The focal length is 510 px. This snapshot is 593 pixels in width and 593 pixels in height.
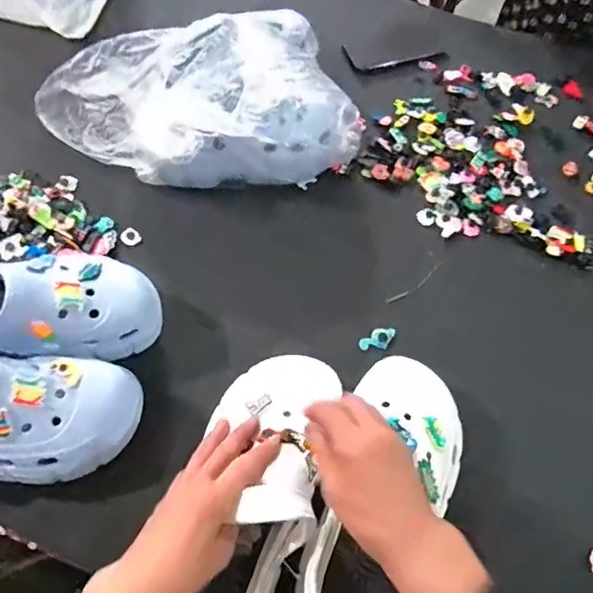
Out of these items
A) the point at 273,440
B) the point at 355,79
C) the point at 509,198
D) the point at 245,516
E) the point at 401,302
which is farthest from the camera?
the point at 355,79

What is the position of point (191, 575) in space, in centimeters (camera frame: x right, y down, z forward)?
(-7.4, 19.8, 36.4)

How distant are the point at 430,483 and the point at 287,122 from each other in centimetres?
43.5

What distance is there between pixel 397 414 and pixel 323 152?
35.1cm

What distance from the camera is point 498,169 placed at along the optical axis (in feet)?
2.383

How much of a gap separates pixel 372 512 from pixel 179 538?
0.452 feet

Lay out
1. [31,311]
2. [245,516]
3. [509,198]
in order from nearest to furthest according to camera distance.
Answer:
[245,516], [31,311], [509,198]

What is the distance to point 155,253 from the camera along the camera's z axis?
0.780m

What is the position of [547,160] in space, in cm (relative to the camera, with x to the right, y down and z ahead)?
(36.3, -19.7, 74.6)

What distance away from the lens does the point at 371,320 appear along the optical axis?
628 mm

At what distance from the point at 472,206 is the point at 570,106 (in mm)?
277

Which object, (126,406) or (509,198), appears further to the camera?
(509,198)

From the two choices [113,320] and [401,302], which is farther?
[401,302]

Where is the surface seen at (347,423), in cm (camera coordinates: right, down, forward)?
(3.8, 9.4, 38.3)

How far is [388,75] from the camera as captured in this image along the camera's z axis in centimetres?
81.6

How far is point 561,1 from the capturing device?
843 millimetres

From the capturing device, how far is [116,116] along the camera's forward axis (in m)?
0.735

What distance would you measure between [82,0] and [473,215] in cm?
72.7

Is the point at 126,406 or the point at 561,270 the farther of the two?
the point at 561,270

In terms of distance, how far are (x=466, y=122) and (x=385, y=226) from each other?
0.234 m

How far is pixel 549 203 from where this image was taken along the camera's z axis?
71.1 cm

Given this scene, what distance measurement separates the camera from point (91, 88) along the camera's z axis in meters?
0.749

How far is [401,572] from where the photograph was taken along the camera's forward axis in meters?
0.327
